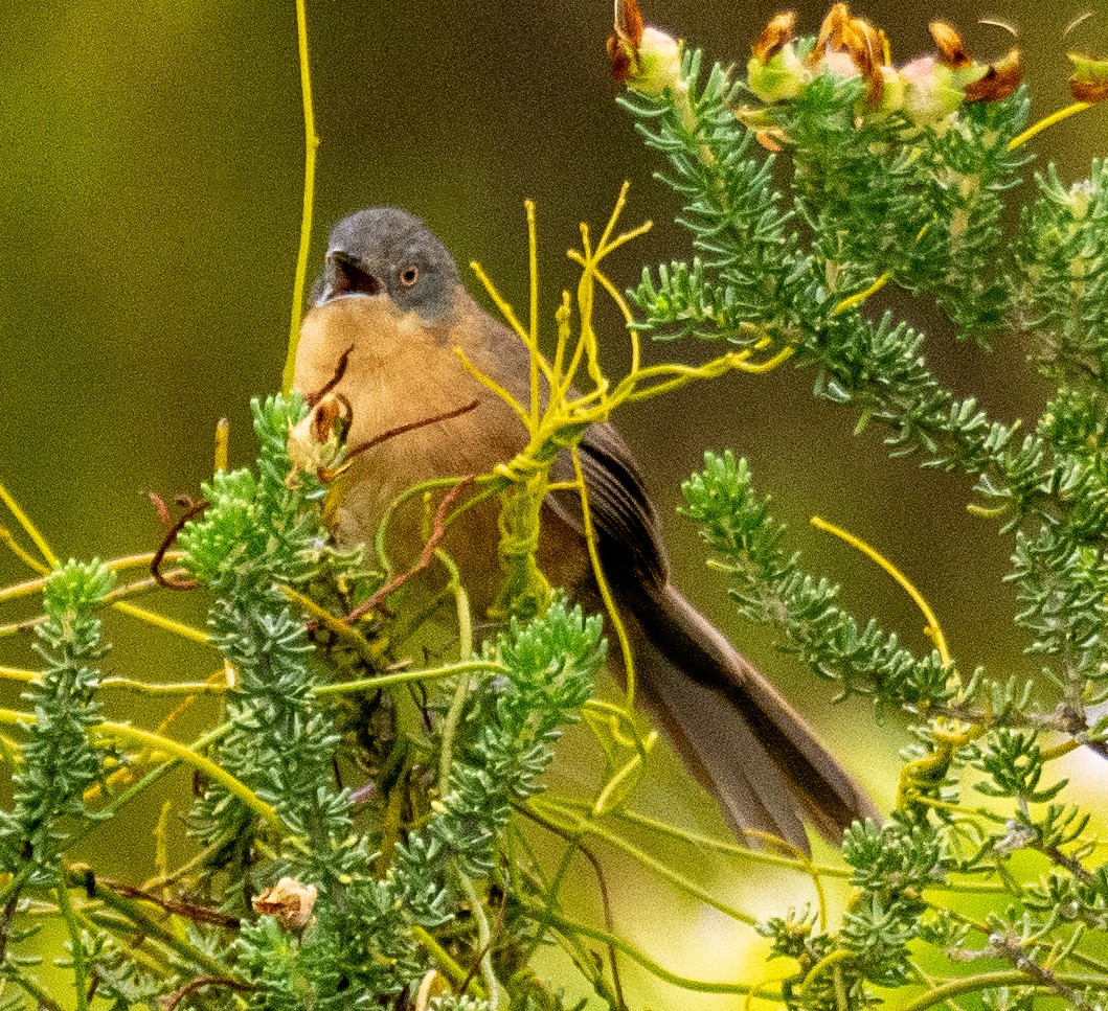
The bird near (417, 380) lies at roughly 0.452 m from the camera.
